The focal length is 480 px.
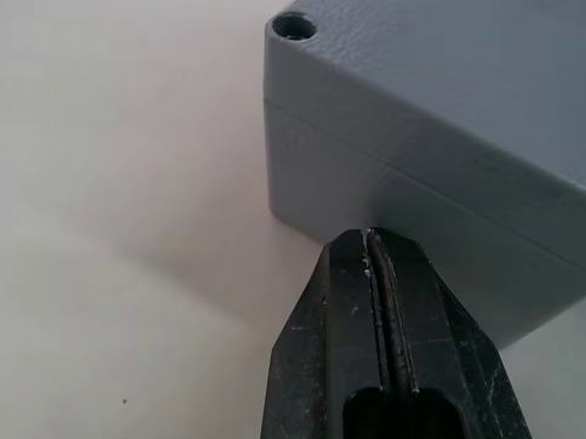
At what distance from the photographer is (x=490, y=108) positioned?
0.069 m

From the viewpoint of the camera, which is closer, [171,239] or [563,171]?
[563,171]

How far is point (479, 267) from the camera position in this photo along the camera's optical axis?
0.085m

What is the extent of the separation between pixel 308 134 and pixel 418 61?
0.024 metres

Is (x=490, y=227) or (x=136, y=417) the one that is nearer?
(x=490, y=227)

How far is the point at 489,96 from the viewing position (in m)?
0.070

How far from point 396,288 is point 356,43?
1.55 inches

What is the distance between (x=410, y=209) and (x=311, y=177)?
23 mm

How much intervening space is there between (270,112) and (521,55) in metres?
0.045

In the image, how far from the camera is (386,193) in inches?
3.40

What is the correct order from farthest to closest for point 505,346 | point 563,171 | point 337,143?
point 505,346, point 337,143, point 563,171

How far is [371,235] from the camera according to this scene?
0.303 feet

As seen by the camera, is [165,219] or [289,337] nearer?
[289,337]

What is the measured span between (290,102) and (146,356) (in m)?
0.065

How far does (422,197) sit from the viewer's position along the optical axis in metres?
0.082

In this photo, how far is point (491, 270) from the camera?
8.4 centimetres

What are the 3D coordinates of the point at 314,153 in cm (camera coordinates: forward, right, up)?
(9.1, 0.4, 1.3)

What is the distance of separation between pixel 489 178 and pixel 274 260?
6.2cm

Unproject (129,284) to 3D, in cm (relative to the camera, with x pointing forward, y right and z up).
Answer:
(11.7, -3.9, -1.6)

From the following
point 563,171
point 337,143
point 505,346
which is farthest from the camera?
point 505,346

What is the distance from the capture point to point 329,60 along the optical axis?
0.244 feet

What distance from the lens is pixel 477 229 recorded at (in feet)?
0.260

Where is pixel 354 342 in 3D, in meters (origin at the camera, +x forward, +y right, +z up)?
(0.063, 0.008, -0.016)
